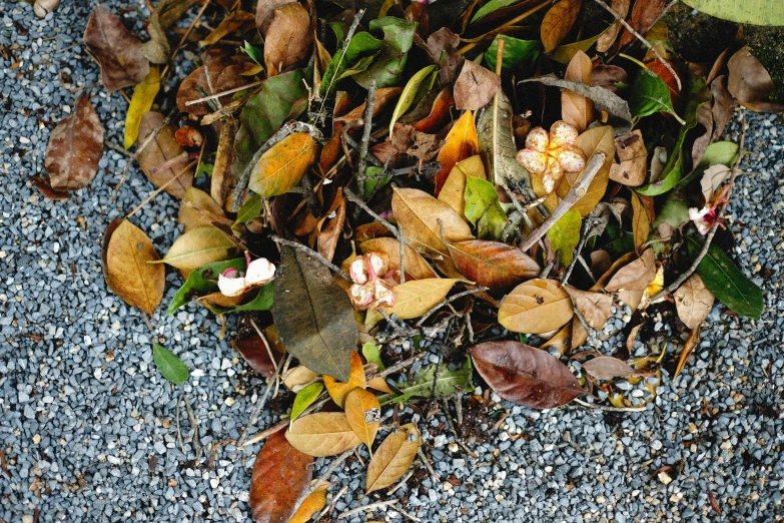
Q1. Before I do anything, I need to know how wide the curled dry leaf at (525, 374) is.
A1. ~3.9 centimeters

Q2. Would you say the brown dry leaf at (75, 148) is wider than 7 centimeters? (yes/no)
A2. No

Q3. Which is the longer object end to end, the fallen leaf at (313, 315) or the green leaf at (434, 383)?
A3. The fallen leaf

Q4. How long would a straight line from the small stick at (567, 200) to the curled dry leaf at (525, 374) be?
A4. ~12.5 centimeters

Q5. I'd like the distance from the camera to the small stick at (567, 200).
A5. ~63.4 centimeters

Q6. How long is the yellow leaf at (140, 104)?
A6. ~6.2 centimeters

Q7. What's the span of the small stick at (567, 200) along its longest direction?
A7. ~7.8 centimeters

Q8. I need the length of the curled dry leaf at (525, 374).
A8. ~7.9 centimeters

